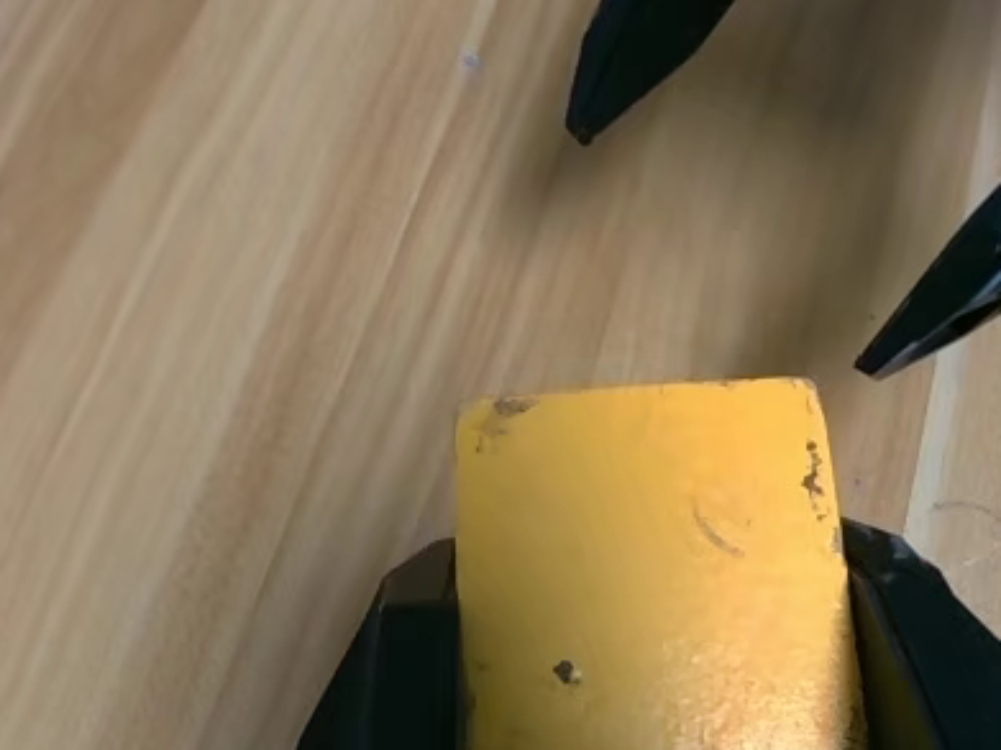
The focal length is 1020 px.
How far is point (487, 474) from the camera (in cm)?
11.2
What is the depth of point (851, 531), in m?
0.112
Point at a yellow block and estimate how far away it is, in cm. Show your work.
Location: (656, 618)
Edges: (462, 601), (842, 571)
Apparent span = sqrt((842 - 462)**2 + (601 - 571)**2) = 381 px
Physical span ~ 4.0 cm
Depth = focal length * physical span / apparent span = 1020 * 4.0 / 381 = 10.7 cm
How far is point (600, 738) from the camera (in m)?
0.101
